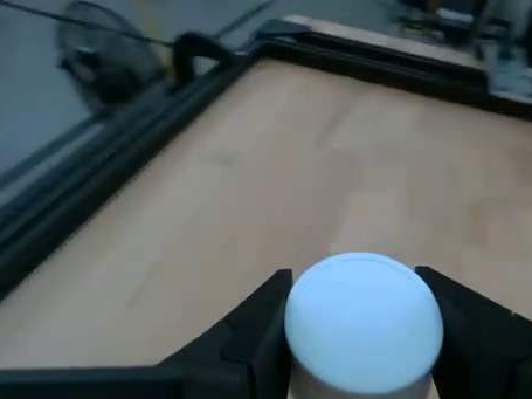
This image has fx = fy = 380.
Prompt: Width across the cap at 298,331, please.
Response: Approx. 3.3 cm

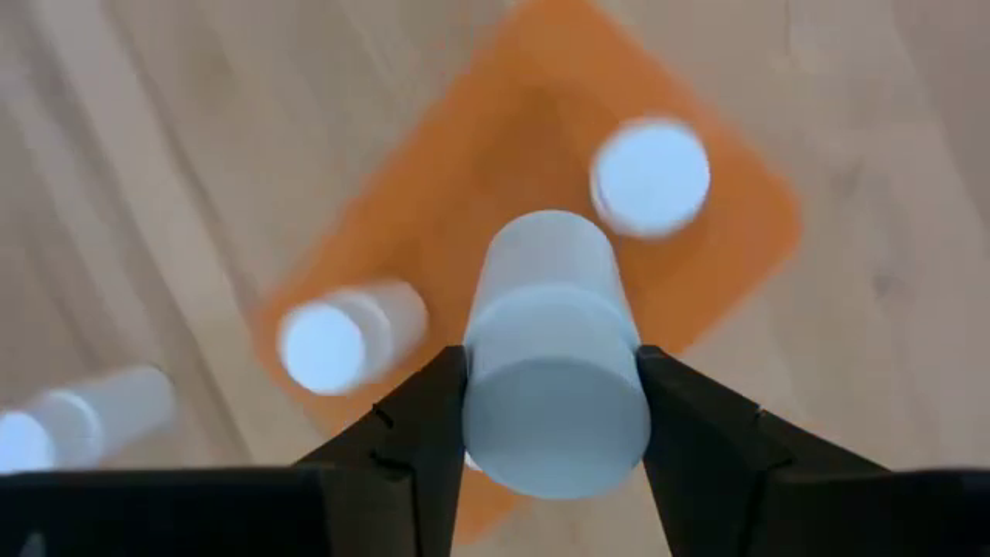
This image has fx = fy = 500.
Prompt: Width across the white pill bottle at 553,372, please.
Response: Approx. 3.2 cm

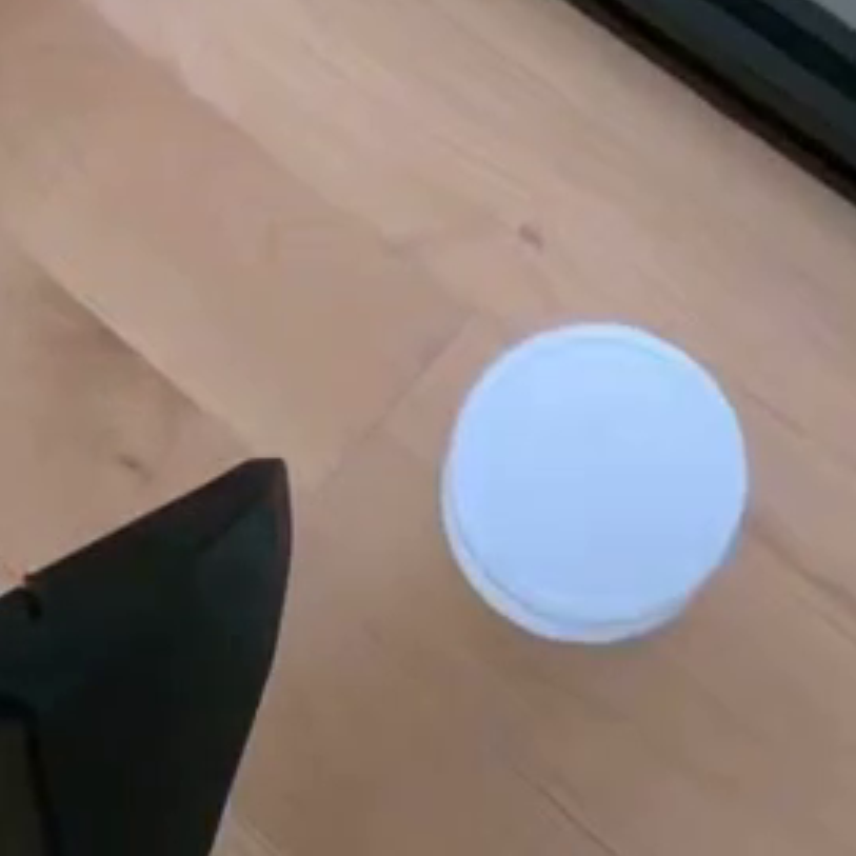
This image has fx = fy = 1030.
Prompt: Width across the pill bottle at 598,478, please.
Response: Approx. 3.5 cm

